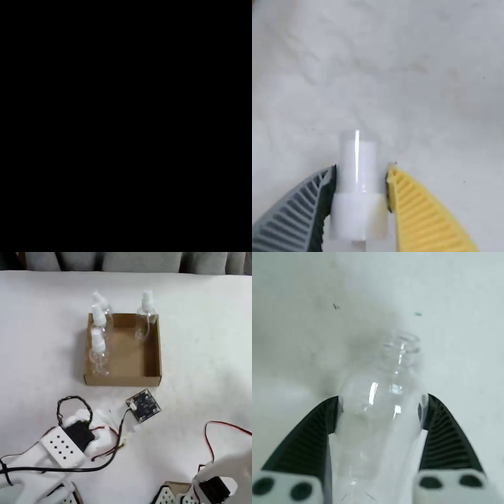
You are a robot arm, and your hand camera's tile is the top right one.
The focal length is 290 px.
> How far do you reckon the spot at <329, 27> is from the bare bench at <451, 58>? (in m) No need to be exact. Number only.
0.07
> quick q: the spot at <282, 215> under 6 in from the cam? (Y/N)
Y.
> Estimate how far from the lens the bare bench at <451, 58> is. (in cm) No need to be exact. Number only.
17
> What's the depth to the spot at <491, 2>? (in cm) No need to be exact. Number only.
17
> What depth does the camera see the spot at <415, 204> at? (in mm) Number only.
106
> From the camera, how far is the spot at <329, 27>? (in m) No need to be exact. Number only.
0.17
